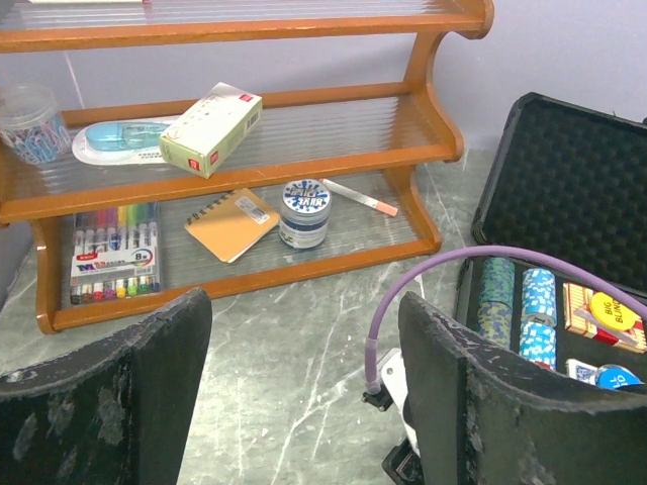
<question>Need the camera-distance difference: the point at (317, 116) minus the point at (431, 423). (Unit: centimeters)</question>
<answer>43.1 centimetres</answer>
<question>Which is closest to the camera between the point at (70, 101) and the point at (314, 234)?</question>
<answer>The point at (314, 234)</answer>
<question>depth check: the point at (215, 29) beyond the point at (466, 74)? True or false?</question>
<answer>False</answer>
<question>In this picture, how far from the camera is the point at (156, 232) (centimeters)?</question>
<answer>54.4 centimetres</answer>
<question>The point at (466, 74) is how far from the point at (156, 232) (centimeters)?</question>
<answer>51.1 centimetres</answer>
